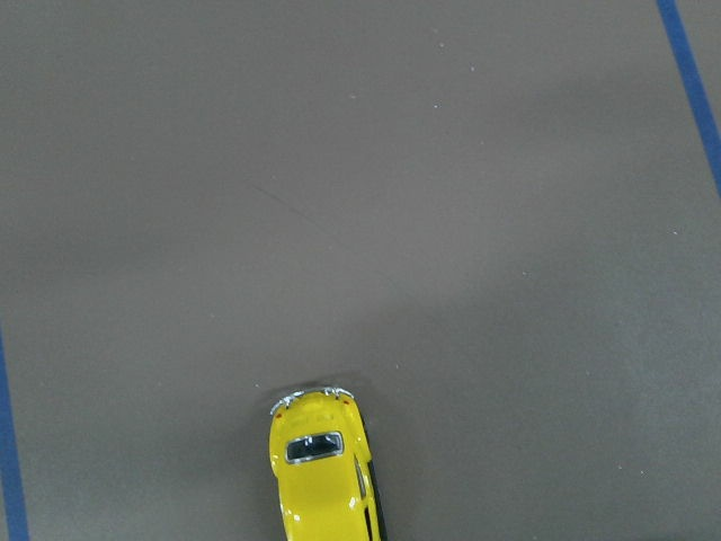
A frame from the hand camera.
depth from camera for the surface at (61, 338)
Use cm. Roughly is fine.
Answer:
Somewhere near 28 centimeters.
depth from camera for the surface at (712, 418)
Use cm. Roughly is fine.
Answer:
Somewhere near 26 centimeters.
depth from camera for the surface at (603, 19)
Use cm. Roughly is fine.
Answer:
Somewhere near 29 centimeters.
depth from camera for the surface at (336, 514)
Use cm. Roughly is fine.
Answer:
Somewhere near 23 centimeters.
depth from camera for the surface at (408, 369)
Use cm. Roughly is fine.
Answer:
Somewhere near 27 centimeters.
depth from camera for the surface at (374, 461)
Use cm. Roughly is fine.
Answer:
Somewhere near 26 centimeters.
